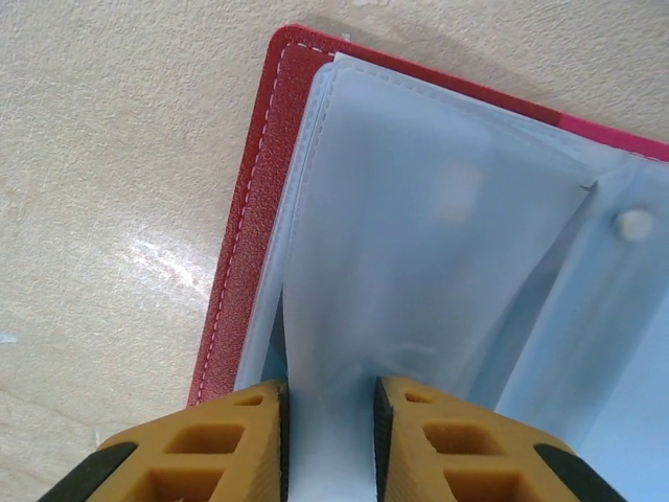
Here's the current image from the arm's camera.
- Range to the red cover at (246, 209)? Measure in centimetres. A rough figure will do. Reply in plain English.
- The red cover at (246, 209) has a depth from the camera of 9 centimetres.
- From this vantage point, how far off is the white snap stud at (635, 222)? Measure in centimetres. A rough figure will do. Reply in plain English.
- Relative to the camera, the white snap stud at (635, 222) sits at a depth of 9 centimetres.
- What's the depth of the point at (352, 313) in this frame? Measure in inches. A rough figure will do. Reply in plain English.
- The point at (352, 313) has a depth from the camera of 4 inches.
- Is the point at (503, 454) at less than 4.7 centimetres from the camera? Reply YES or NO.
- NO.
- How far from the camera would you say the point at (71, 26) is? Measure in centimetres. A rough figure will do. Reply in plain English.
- Looking through the camera, the point at (71, 26) is about 9 centimetres away.
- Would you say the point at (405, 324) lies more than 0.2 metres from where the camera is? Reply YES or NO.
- NO.
